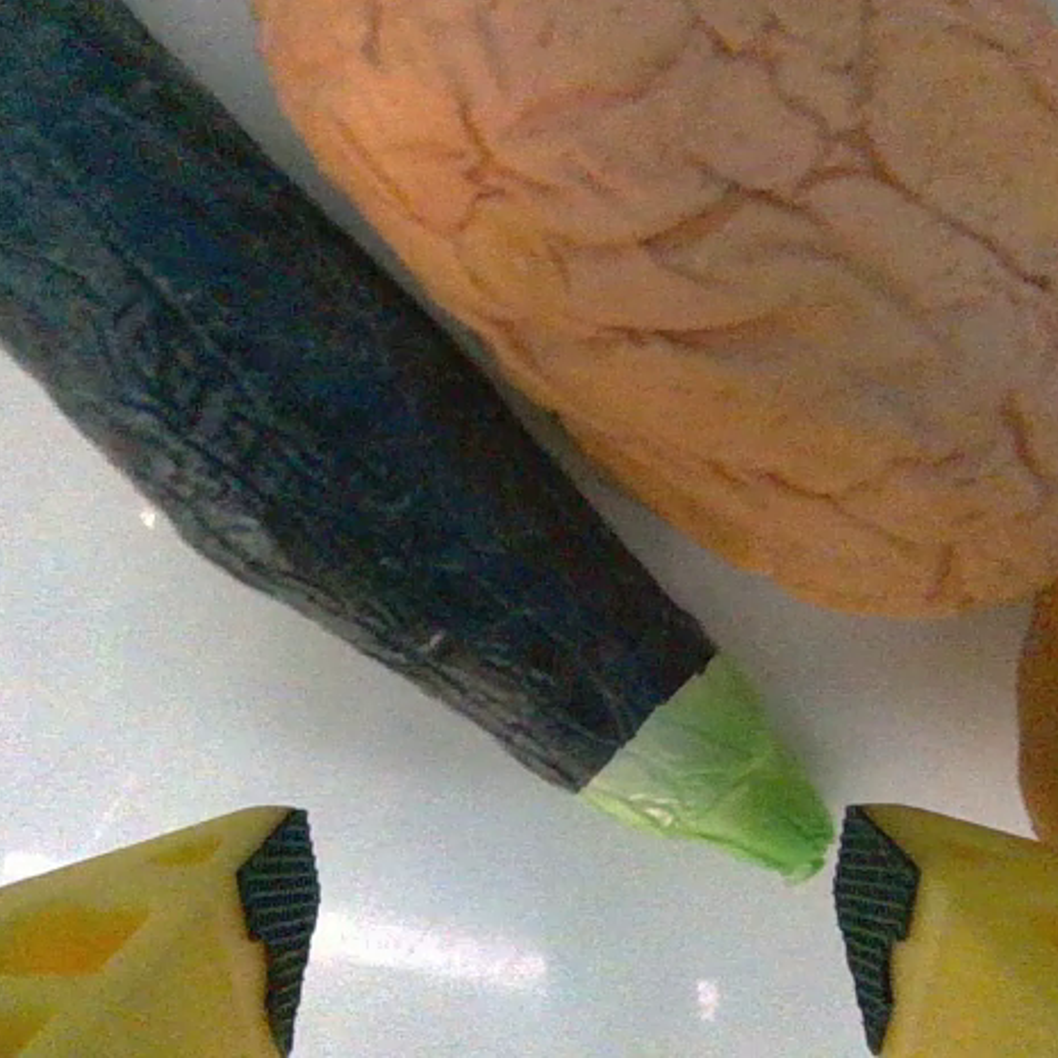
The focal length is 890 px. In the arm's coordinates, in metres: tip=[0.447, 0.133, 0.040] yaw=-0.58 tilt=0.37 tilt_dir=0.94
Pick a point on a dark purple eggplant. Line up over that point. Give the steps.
Dark purple eggplant: pixel (287, 399)
Where the gripper would land: (575, 831)
Gap right in the image ~ -0.025 m
Gap up in the image ~ 0.047 m
Image right, in the arm's axes = (cos(yaw), sin(yaw)) = (cos(-0.58), sin(-0.58)) = (0.836, -0.548)
Image up, in the arm's axes = (-sin(yaw), cos(yaw)) = (0.548, 0.836)
Move = gap right * image right + gap up * image up = -0.025 * (0.836, -0.548) + 0.047 * (0.548, 0.836) = (0.005, 0.053) m
Target = tip + move = (0.447, 0.133) + (0.005, 0.053) = (0.452, 0.186) m
Length of the move = sqrt(0.005**2 + 0.053**2) = 0.053 m
Lined up to begin with (within 0.02 m)? 0.053 >= 0.02, so no
